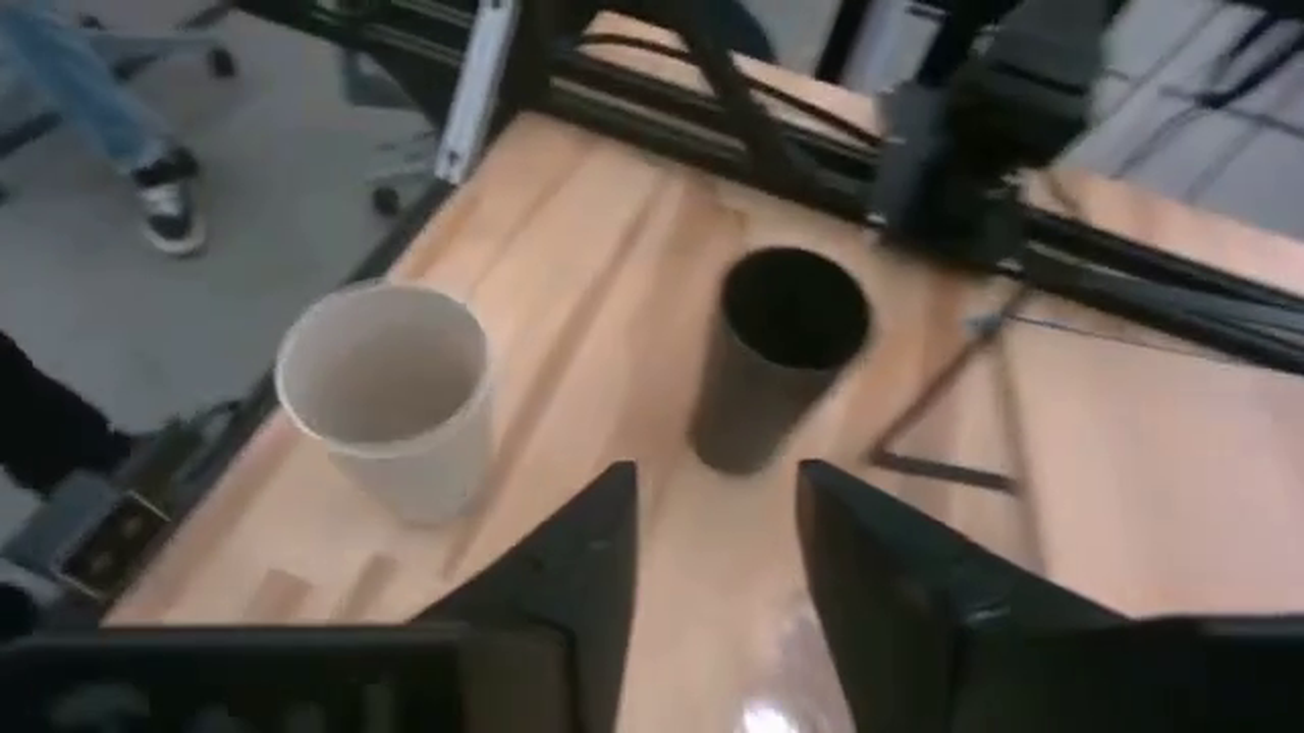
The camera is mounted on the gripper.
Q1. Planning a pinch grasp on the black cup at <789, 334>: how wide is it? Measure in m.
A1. ~0.059 m.

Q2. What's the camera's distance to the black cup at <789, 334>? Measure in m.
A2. ~0.343 m.

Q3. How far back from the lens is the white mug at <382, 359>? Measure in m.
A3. ~0.321 m.

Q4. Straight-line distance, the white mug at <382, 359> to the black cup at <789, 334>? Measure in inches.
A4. ~8.0 in.

